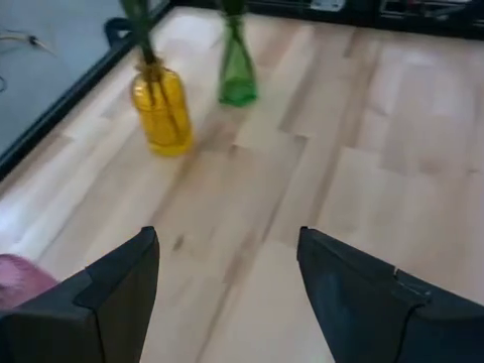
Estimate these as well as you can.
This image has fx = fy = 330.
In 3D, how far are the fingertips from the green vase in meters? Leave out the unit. 0.383
